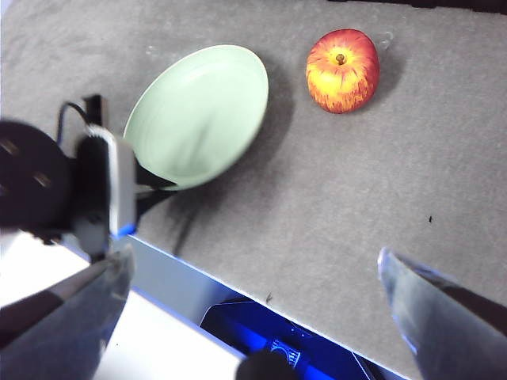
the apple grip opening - 6.6cm.
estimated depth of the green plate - 45.2cm.
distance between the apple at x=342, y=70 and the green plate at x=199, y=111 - 20.0cm.
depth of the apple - 32.0cm.
